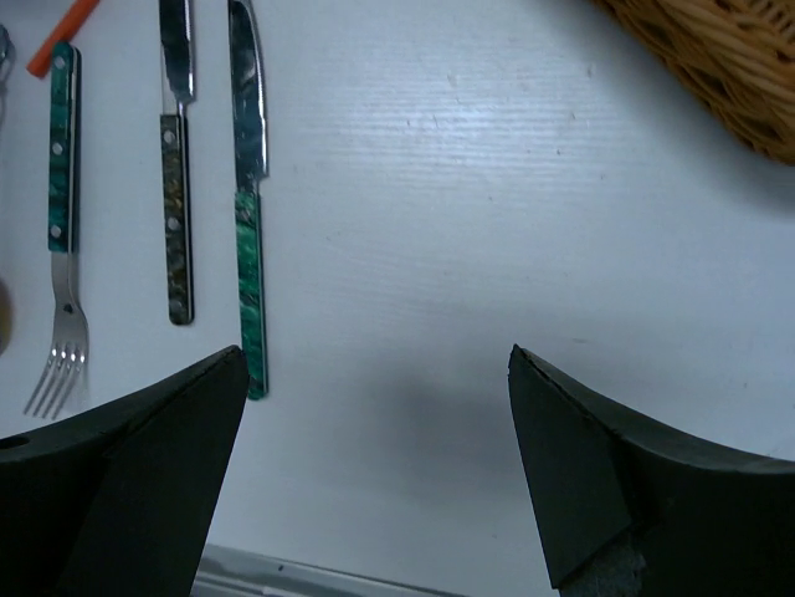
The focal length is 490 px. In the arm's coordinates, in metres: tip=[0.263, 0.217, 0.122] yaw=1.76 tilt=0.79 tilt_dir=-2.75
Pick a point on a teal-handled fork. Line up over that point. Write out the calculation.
Teal-handled fork: pixel (67, 357)
Where the gripper would land: (427, 313)
Error right in the picture ≈ -0.226 m
Error up in the picture ≈ -0.036 m
Picture right, in the arm's axes = (cos(yaw), sin(yaw)) = (cos(1.76), sin(1.76)) = (-0.188, 0.982)
Picture up, in the arm's axes = (-sin(yaw), cos(yaw)) = (-0.982, -0.188)
Move = error right × picture right + error up × picture up = -0.226 × (-0.188, 0.982) + (-0.036) × (-0.982, -0.188) = (0.078, -0.215) m
Goal = tip + move = (0.263, 0.217) + (0.078, -0.215) = (0.341, 0.002) m
Length of the move = √(0.078² + (-0.215)²) = 0.229 m
Lined up before the move (within 0.02 m)? 0.229 ≥ 0.02, so no
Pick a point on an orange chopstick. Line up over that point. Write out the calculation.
Orange chopstick: pixel (34, 65)
Where the gripper would land: (427, 313)
Error right in the picture ≈ -0.223 m
Error up in the picture ≈ 0.133 m
Picture right, in the arm's axes = (cos(yaw), sin(yaw)) = (cos(1.76), sin(1.76)) = (-0.188, 0.982)
Picture up, in the arm's axes = (-sin(yaw), cos(yaw)) = (-0.982, -0.188)
Move = error right × picture right + error up × picture up = -0.223 × (-0.188, 0.982) + 0.133 × (-0.982, -0.188) = (-0.089, -0.244) m
Goal = tip + move = (0.263, 0.217) + (-0.089, -0.244) = (0.174, -0.027) m
Length of the move = √((-0.089)² + (-0.244)²) = 0.260 m
Lined up before the move (within 0.02 m)? 0.260 ≥ 0.02, so no
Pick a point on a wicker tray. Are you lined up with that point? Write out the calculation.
Wicker tray: pixel (729, 49)
Where the gripper would land: (427, 313)
Error right in the picture ≈ 0.110 m
Error up in the picture ≈ 0.102 m
Picture right, in the arm's axes = (cos(yaw), sin(yaw)) = (cos(1.76), sin(1.76)) = (-0.188, 0.982)
Picture up, in the arm's axes = (-sin(yaw), cos(yaw)) = (-0.982, -0.188)
Move = error right × picture right + error up × picture up = 0.110 × (-0.188, 0.982) + 0.102 × (-0.982, -0.188) = (-0.121, 0.089) m
Goal = tip + move = (0.263, 0.217) + (-0.121, 0.089) = (0.142, 0.306) m
Length of the move = √((-0.121)² + 0.089²) = 0.150 m
Lined up (within 0.02 m)? 0.150 ≥ 0.02, so no
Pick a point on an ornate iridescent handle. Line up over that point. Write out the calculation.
Ornate iridescent handle: pixel (65, 80)
Where the gripper would land: (427, 313)
Error right in the picture ≈ -0.201 m
Error up in the picture ≈ 0.124 m
Picture right, in the arm's axes = (cos(yaw), sin(yaw)) = (cos(1.76), sin(1.76)) = (-0.188, 0.982)
Picture up, in the arm's axes = (-sin(yaw), cos(yaw)) = (-0.982, -0.188)
Move = error right × picture right + error up × picture up = -0.201 × (-0.188, 0.982) + 0.124 × (-0.982, -0.188) = (-0.084, -0.221) m
Goal = tip + move = (0.263, 0.217) + (-0.084, -0.221) = (0.179, -0.004) m
Length of the move = √((-0.084)² + (-0.221)²) = 0.236 m
Lined up before the move (within 0.02 m)? 0.236 ≥ 0.02, so no
